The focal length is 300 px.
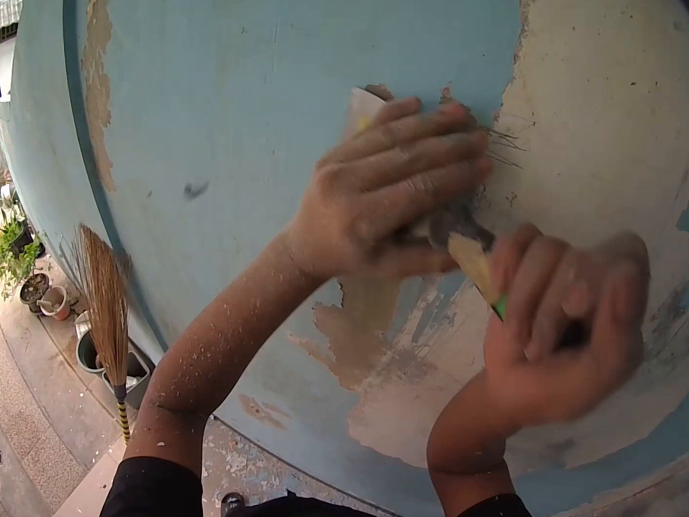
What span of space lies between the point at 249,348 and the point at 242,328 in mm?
25

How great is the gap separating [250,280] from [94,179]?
1.744ft

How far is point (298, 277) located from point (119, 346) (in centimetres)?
89.2

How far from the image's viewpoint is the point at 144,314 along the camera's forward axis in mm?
771

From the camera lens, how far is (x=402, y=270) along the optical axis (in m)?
0.19

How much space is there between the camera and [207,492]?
1.02m

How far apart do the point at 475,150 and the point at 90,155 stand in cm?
66.5

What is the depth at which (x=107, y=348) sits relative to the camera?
721mm

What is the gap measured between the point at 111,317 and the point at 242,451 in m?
0.99

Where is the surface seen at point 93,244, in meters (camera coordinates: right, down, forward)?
(-0.686, -0.045, 0.613)

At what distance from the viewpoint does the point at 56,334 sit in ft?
4.14

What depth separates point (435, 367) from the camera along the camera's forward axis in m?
0.34

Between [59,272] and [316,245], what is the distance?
2853 mm

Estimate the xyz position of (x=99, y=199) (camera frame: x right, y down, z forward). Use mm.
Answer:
(-528, -137, 485)

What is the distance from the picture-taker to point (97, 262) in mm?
632

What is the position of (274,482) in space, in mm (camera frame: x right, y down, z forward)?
(-306, 1101, 1138)

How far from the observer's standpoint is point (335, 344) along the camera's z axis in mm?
399

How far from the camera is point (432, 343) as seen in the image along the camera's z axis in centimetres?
31.6
